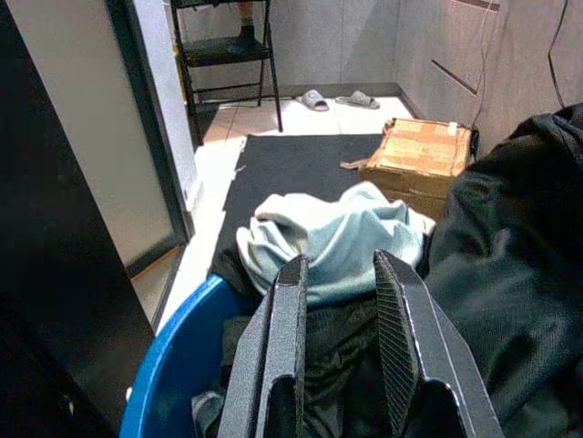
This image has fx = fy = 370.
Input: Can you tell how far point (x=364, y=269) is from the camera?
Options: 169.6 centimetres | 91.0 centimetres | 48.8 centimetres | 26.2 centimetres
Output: 26.2 centimetres
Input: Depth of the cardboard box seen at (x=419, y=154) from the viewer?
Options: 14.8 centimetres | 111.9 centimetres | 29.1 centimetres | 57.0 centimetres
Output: 111.9 centimetres
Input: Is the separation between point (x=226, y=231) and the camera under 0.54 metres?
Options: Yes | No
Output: No
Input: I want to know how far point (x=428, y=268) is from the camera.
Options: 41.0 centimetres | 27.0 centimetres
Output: 27.0 centimetres
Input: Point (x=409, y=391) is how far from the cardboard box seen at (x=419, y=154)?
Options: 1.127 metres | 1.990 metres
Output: 1.127 metres
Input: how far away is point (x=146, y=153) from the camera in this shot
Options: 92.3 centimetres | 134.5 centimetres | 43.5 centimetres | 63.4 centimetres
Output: 92.3 centimetres
